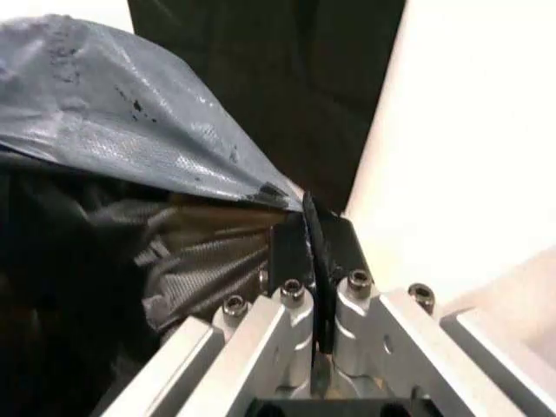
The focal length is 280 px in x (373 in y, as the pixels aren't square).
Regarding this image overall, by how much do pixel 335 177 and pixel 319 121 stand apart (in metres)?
0.060

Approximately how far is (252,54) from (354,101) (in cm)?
12.9

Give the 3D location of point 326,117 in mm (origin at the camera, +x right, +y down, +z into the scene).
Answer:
(61, -83, 336)

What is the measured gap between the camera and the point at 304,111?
34.8 cm

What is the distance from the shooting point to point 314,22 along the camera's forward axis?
29.2 centimetres

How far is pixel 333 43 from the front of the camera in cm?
29.1

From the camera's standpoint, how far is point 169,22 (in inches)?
13.21

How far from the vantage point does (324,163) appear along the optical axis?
1.201 feet

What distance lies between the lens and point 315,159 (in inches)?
14.59

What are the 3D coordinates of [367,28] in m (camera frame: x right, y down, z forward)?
(0.089, -0.131, 0.269)

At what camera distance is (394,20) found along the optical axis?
25.6cm

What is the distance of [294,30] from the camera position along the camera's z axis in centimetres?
30.8

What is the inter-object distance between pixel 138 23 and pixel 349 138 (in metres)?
0.278

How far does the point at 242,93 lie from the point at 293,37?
0.090 meters

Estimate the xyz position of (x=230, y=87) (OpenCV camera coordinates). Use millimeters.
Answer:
(-58, -121, 369)

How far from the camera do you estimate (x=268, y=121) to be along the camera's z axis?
1.247 feet
